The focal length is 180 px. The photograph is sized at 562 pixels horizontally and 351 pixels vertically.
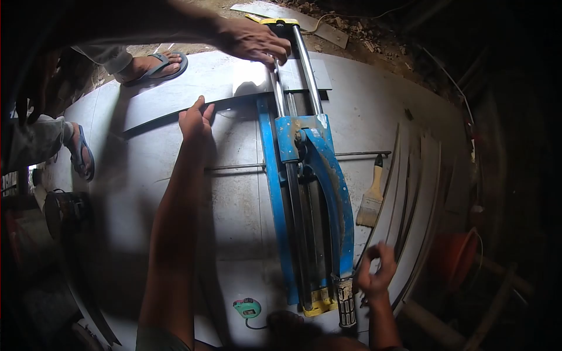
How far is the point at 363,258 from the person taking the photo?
0.310m

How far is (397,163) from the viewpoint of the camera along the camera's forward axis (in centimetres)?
46.3

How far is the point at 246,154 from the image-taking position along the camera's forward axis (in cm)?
42.8

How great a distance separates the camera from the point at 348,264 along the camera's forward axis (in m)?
0.249

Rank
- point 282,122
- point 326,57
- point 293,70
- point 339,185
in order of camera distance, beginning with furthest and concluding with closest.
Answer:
point 326,57, point 293,70, point 282,122, point 339,185

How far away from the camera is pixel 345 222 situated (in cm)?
23.8

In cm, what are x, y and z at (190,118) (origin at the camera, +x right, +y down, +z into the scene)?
(-18.4, -14.9, 33.1)

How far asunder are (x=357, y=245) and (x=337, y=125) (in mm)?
353

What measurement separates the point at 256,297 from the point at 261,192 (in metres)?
0.308

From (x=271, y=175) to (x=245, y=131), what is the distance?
13.0 centimetres

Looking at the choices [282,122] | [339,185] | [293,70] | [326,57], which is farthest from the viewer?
[326,57]

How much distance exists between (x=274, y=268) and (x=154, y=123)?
51.9 centimetres

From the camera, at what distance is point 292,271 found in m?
0.433

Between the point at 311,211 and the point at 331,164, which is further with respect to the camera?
the point at 311,211

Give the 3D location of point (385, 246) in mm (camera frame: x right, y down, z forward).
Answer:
(185, 100, 257)

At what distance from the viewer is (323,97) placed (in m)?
0.447

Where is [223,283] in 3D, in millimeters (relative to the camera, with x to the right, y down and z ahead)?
(-152, 266, 442)

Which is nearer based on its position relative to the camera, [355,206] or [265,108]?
[265,108]

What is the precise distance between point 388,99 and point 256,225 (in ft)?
1.993

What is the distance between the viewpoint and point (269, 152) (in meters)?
0.406

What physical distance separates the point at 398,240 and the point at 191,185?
604 millimetres

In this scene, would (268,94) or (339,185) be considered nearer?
(339,185)

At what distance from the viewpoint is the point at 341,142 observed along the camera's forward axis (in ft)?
1.503
